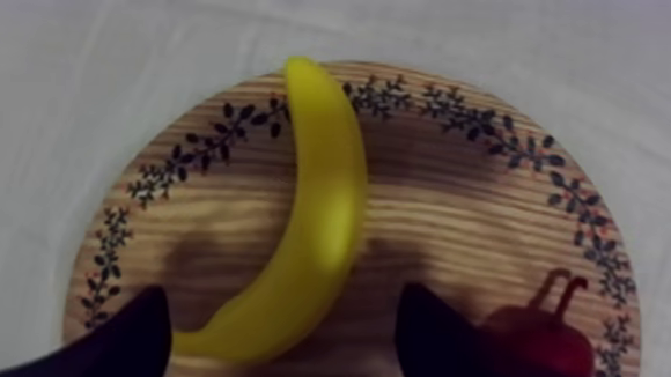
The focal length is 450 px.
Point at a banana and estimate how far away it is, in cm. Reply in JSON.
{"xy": [323, 197], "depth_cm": 18.4}
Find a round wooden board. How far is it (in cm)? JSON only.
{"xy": [443, 197], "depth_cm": 20.2}
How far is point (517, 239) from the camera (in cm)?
19.4
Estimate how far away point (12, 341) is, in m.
0.241
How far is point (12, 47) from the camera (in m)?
0.259
